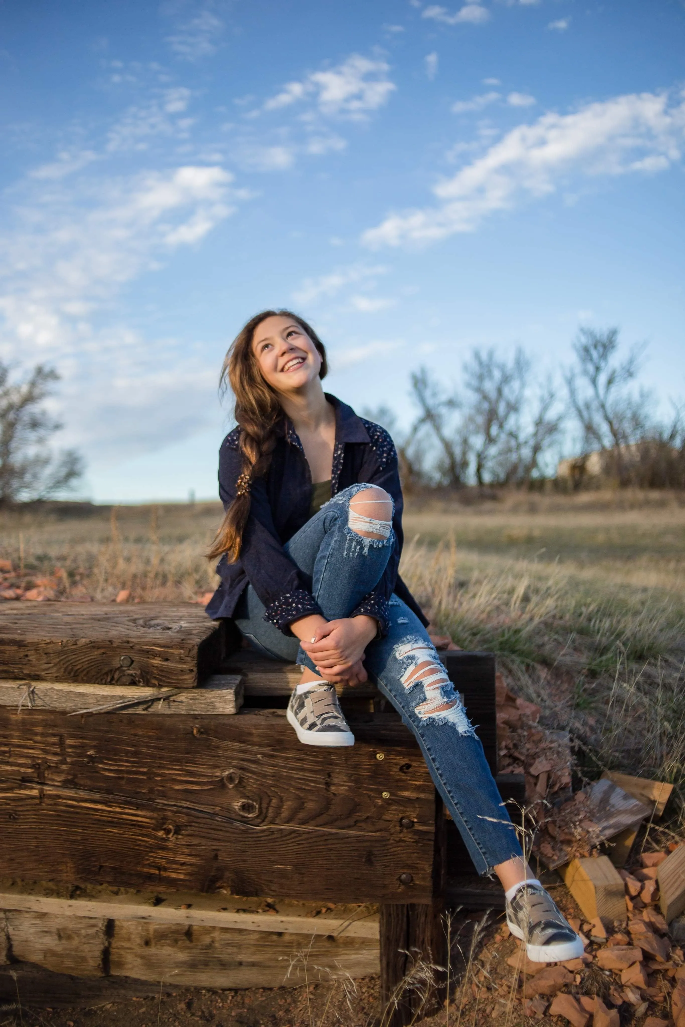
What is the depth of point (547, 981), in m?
2.164
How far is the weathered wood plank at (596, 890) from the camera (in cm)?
246.7
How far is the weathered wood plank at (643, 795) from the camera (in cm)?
294.9
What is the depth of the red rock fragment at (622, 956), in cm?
227.0
